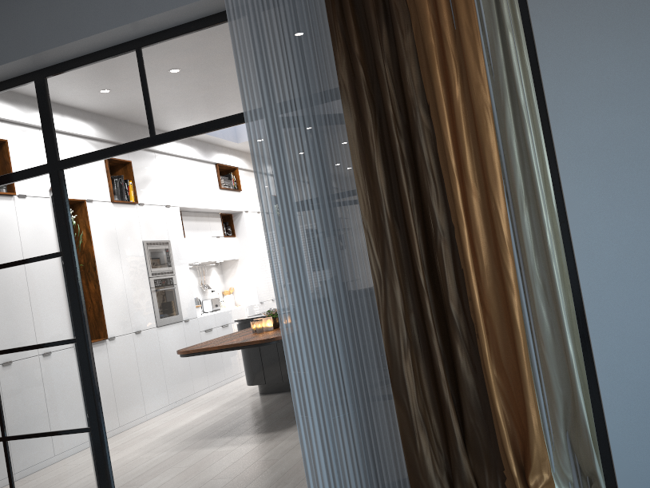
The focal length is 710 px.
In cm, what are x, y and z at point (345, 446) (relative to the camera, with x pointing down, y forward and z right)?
(95, 331, 9)

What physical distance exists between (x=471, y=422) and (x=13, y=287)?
2.81 metres

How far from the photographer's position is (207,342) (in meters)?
6.52

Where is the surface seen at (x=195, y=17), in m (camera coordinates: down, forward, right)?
(-1.21, 3.79, -0.70)

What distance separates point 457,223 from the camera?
311cm

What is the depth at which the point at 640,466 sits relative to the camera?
298 centimetres

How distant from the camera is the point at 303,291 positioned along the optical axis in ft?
11.0

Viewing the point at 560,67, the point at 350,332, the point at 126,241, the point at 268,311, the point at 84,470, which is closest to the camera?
the point at 560,67

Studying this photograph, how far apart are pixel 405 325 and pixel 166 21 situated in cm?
207

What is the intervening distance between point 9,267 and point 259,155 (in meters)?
1.86

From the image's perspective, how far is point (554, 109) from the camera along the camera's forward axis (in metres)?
3.07

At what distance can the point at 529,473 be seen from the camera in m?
2.93

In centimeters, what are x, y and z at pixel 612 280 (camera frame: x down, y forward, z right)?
(15, 301, 121)

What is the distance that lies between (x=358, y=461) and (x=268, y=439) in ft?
8.09

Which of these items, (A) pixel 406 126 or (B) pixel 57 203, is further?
(B) pixel 57 203

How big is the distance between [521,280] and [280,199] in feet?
3.88

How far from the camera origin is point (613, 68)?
2.99 meters

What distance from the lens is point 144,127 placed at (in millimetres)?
3935

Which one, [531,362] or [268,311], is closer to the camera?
[531,362]

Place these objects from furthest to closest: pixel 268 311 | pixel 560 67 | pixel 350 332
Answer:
pixel 268 311, pixel 350 332, pixel 560 67

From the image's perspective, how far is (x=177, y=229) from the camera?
8908 millimetres

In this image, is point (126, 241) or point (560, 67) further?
point (126, 241)

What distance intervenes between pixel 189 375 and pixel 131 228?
1960 millimetres
